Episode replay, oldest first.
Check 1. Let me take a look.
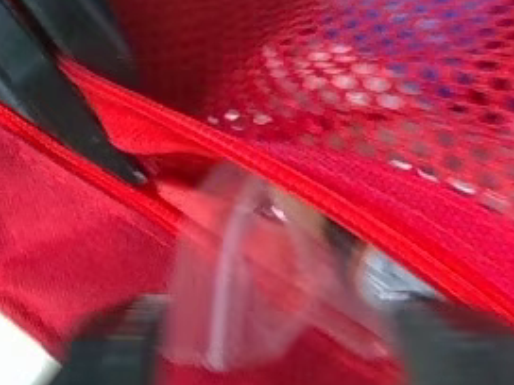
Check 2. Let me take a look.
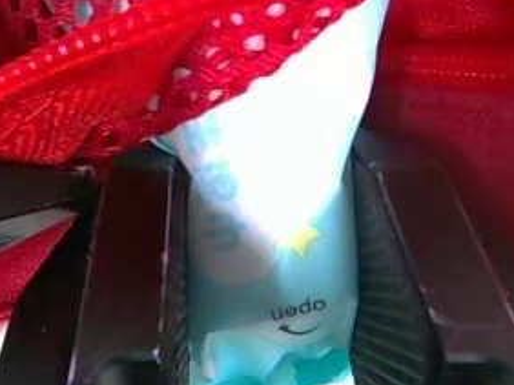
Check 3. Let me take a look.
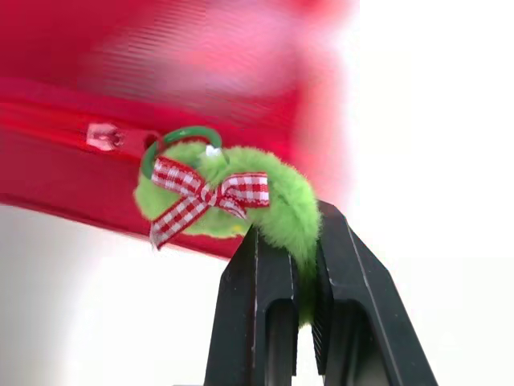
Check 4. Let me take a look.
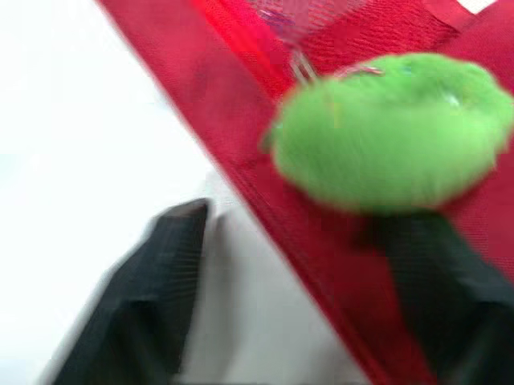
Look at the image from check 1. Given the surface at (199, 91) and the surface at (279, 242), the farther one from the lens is the surface at (199, 91).
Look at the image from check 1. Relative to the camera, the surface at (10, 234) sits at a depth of 5.8 inches.
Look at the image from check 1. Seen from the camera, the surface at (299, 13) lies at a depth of 6.2 inches.
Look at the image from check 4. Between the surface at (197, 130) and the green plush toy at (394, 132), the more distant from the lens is the surface at (197, 130).
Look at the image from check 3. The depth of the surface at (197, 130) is 3.8 inches.
